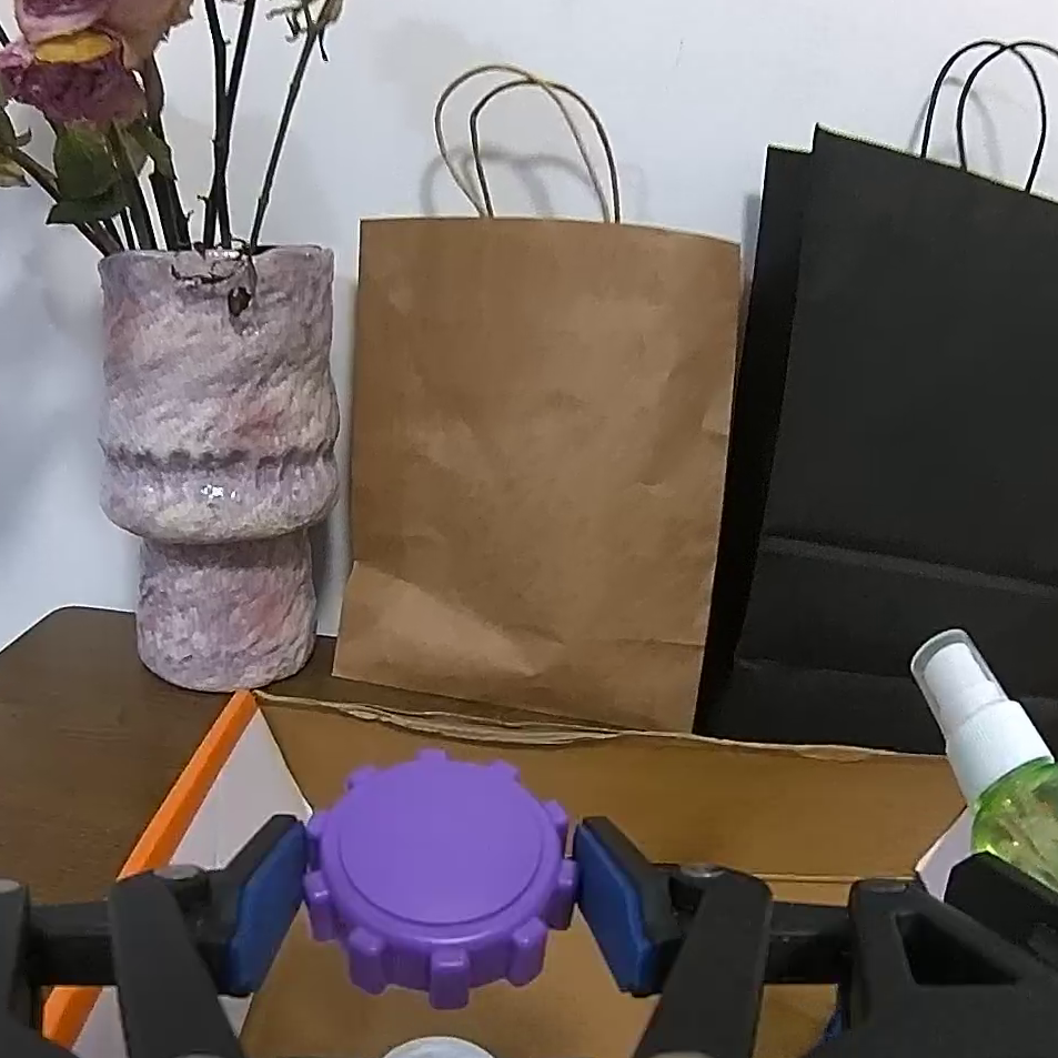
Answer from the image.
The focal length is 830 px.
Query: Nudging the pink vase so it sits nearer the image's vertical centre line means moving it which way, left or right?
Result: Right
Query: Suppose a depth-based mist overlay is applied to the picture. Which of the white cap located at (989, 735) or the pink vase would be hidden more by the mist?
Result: The pink vase
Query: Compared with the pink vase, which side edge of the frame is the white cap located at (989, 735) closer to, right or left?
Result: Right
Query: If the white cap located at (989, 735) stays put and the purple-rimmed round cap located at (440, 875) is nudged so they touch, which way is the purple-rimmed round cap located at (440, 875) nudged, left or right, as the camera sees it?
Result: Right
